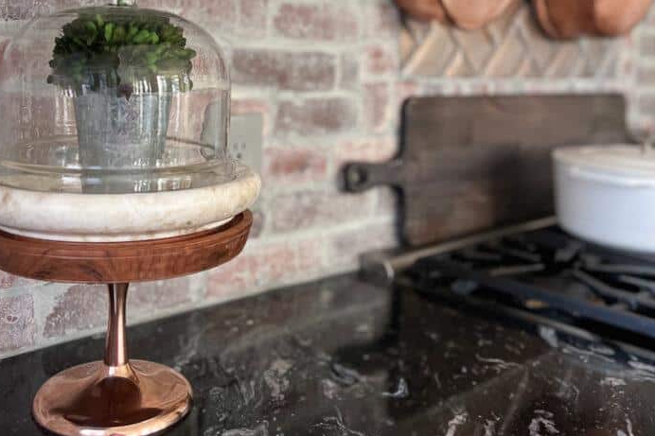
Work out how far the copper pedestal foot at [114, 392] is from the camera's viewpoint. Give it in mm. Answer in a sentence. The copper pedestal foot at [114, 392] appears at a camera distance of 965mm.
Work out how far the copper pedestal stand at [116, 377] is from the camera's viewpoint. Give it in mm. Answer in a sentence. The copper pedestal stand at [116, 377] appears at a camera distance of 976mm.
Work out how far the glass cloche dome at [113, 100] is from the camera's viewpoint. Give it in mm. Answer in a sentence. The glass cloche dome at [113, 100] appears at a camera distance of 908mm.
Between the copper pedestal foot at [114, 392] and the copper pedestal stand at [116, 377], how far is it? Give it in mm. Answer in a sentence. The real-world distance between the copper pedestal stand at [116, 377] and the copper pedestal foot at [114, 392] is approximately 16mm.
